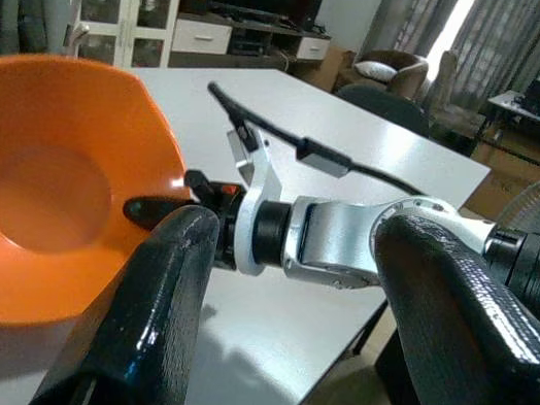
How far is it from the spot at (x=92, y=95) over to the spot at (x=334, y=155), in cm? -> approx. 19.1 centimeters
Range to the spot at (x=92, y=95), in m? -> approx. 0.318 meters
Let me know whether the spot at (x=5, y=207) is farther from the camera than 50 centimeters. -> no
